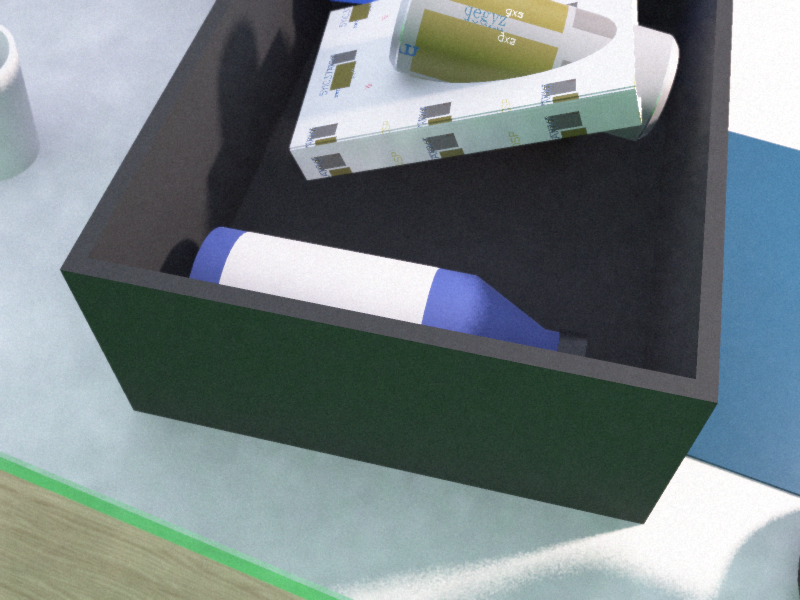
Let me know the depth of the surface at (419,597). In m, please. About 0.399 meters.
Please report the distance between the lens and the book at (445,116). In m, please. About 0.422 meters.
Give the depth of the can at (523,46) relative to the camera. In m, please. About 0.415 meters.
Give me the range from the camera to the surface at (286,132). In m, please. About 0.566 meters.
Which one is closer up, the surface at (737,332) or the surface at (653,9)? The surface at (737,332).
